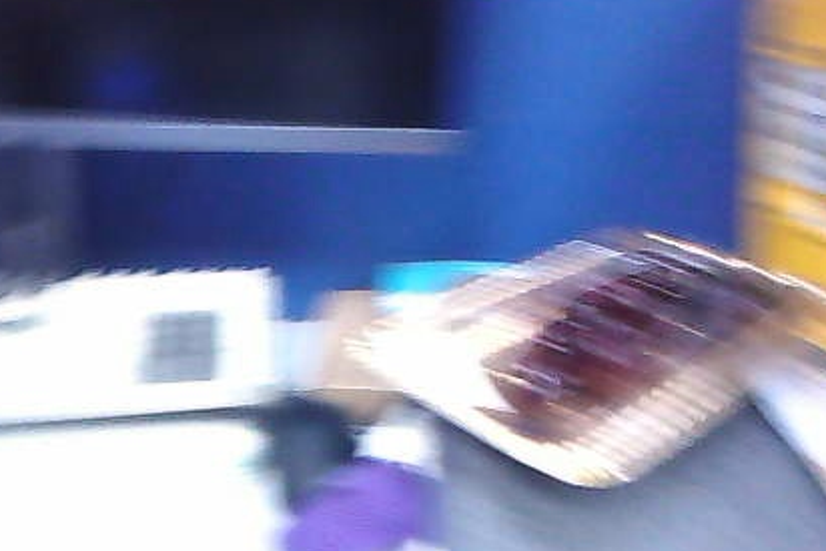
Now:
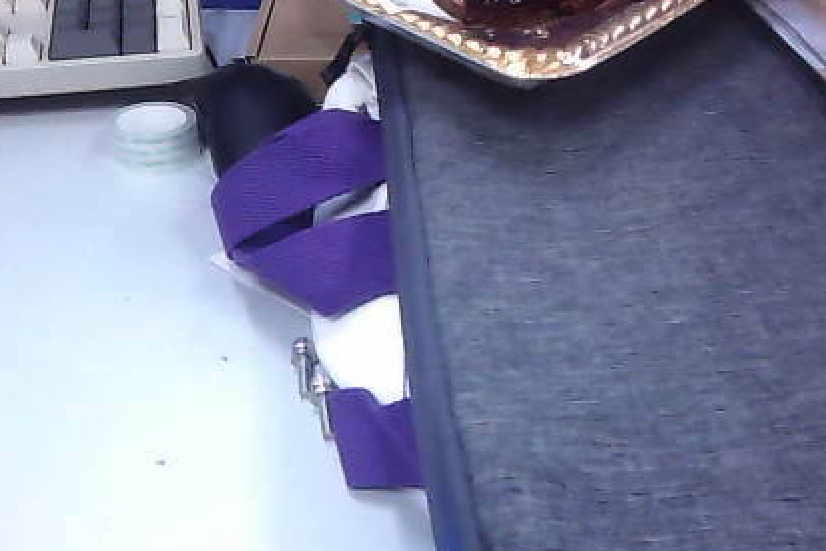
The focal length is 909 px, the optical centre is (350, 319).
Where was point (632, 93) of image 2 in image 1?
[657, 478]
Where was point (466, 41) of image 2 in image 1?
[520, 437]
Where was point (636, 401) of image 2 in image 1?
out of view
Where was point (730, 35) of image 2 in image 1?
[743, 425]
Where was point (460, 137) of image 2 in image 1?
[505, 515]
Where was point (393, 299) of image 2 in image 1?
out of view
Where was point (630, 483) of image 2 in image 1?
out of view
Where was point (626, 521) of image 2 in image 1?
out of view
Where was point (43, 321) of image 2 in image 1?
out of view
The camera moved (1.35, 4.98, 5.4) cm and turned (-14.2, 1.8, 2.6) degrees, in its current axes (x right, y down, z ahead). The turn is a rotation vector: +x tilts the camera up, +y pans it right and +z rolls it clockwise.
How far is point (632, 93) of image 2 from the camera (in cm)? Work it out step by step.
Match in image 1: (657, 478)
Lens distortion: small
Corrected for the turn = (657, 478) rotated by (14.2, -1.8, -2.6) degrees = (624, 237)
Shift in y = 237 - 93 = 144 px
Pixels from centre = 237 - 319 = -82 px
Depth = (focal length * move down - pixels from centre * move ahead) / shift = (909 * 4.98 - (-82) * 5.4) / 144 = (4526.82 - (-442.8)) / 144 = 4969.62 / 144 = 34.5 cm
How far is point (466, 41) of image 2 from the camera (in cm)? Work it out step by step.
Match in image 1: (520, 437)
Lens distortion: small
Corrected for the turn = (520, 437) rotated by (14.2, -1.8, -2.6) degrees = (490, 203)
Shift in y = 203 - 41 = 162 px
Pixels from centre = 203 - 319 = -116 px
Depth = (focal length * move down - pixels from centre * move ahead) / shift = (909 * 4.98 - (-116) * 5.4) / 162 = (4526.82 - (-626.4)) / 162 = 5153.22 / 162 = 31.8 cm
